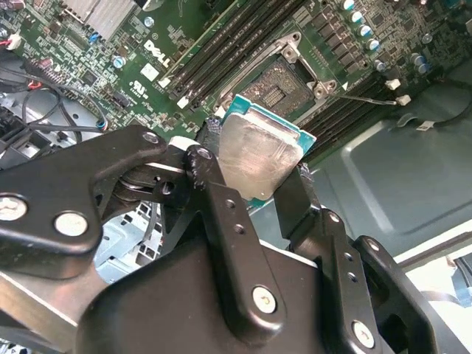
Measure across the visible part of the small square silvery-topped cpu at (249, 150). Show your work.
Real size ≈ 4.0 cm
Endpoints: (221, 134), (289, 173)
Apparent size = √((289 - 221)² + (173 - 134)²) = 78 px
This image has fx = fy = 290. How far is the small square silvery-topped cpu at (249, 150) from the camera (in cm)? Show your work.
Depth = focal length · real size / apparent size = 290 · 4.0 / 78 = 14.9 cm
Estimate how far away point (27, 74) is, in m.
0.26
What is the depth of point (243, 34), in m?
0.24
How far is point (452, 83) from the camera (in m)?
0.25
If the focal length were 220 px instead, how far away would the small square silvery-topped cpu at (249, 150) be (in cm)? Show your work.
Depth = focal length · real size / apparent size = 220 · 4.0 / 78 = 11.3 cm
